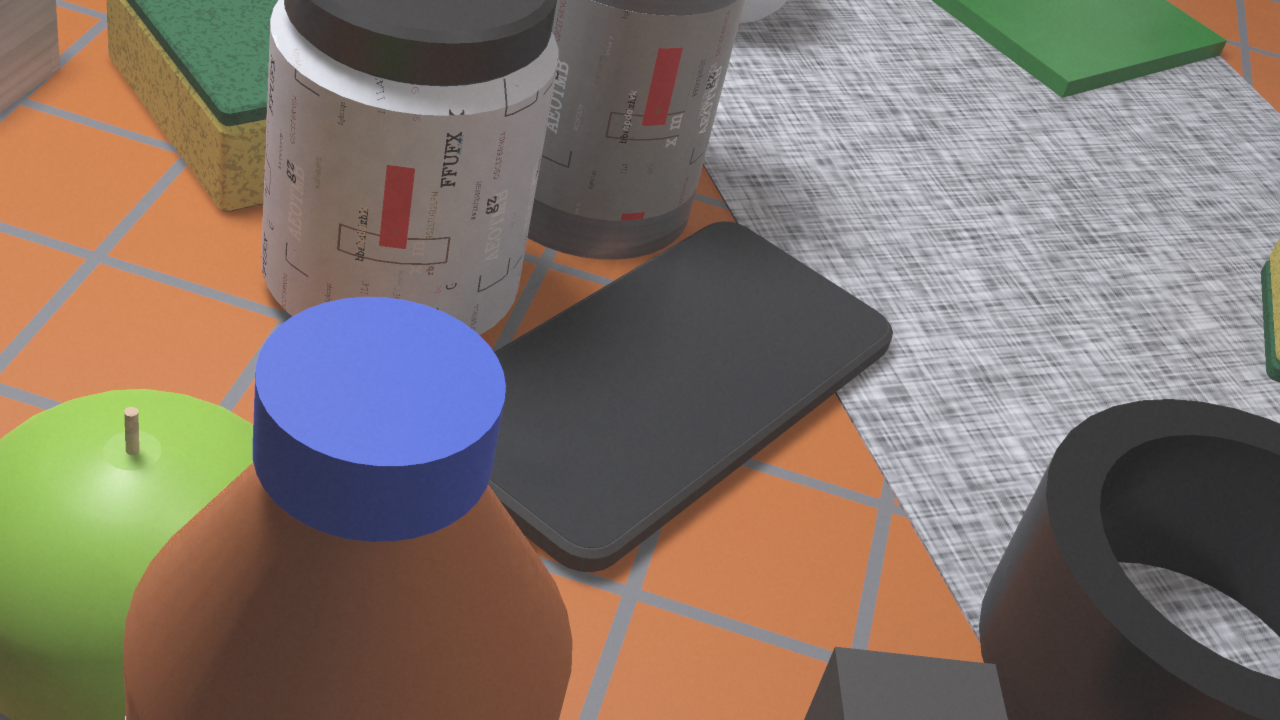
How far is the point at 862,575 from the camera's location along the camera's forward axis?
15.95 inches

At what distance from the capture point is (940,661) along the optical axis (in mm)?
323

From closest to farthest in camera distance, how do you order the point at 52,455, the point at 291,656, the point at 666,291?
the point at 291,656 → the point at 52,455 → the point at 666,291

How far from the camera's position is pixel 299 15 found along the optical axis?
0.378 meters

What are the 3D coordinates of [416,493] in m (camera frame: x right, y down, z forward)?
(-0.026, 0.016, 0.186)

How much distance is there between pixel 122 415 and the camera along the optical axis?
1.010 feet

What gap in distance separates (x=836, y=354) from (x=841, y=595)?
0.272 feet

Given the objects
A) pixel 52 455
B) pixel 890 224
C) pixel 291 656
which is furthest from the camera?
pixel 890 224

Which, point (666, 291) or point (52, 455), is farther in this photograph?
point (666, 291)

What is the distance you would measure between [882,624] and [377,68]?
0.596 feet

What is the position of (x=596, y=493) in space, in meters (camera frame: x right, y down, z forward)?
(-0.011, 0.033, 0.396)

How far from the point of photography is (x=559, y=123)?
0.455 meters

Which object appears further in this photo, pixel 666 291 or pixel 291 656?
pixel 666 291

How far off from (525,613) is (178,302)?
9.86 inches

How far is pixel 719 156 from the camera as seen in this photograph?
21.09 inches

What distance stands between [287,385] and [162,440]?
0.126 metres

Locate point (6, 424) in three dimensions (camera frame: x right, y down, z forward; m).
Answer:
(-0.155, 0.016, 0.389)

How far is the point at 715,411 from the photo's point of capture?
16.83 inches

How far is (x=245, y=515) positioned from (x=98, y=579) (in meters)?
0.100

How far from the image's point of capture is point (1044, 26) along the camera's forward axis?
63.7cm

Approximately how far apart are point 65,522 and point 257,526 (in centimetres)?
10.7

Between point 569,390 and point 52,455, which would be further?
point 569,390

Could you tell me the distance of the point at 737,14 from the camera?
0.449 metres
